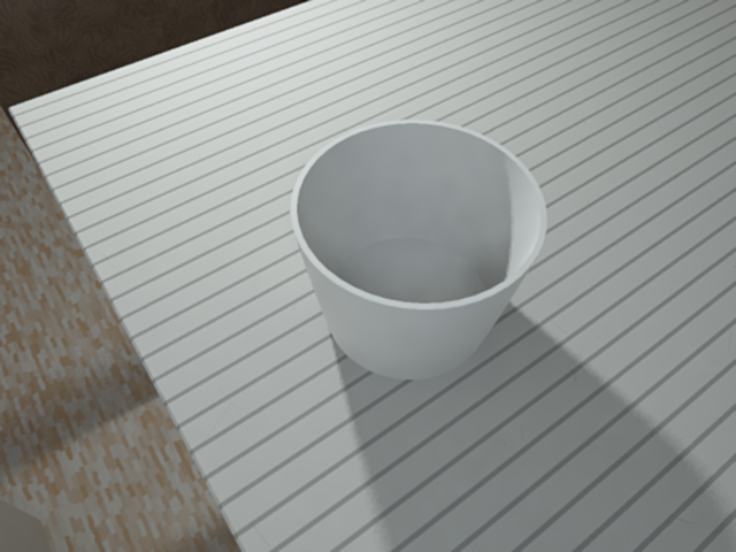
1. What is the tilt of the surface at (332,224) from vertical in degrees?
approximately 8°
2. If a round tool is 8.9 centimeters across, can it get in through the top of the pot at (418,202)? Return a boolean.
true
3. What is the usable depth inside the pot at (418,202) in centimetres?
approximately 9.9 centimeters
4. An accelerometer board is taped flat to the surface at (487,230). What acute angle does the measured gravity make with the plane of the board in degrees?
approximately 8°
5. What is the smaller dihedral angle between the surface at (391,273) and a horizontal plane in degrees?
approximately 0°
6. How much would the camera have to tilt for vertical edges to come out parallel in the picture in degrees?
approximately 54°
